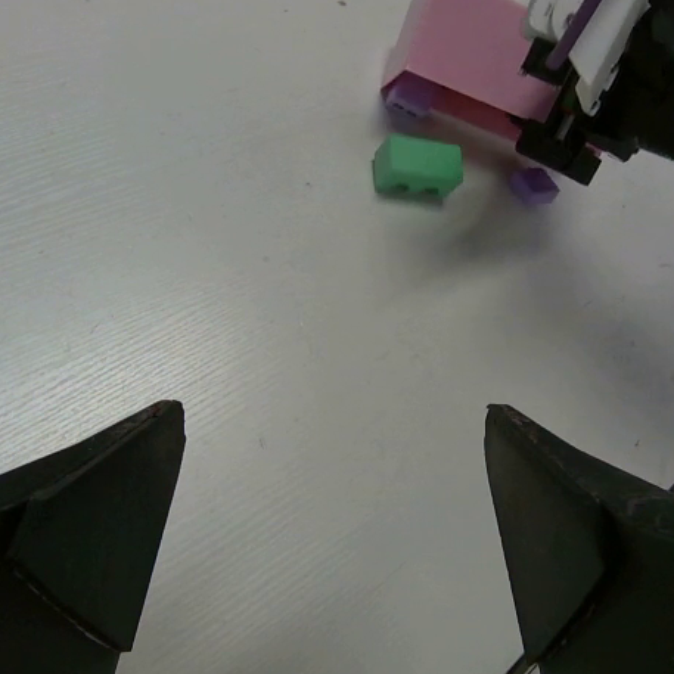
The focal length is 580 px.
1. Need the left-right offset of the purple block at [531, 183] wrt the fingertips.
15.4 cm to the right.
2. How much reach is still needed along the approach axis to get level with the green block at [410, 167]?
28.4 cm.
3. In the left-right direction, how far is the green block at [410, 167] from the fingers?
4.6 cm to the right.
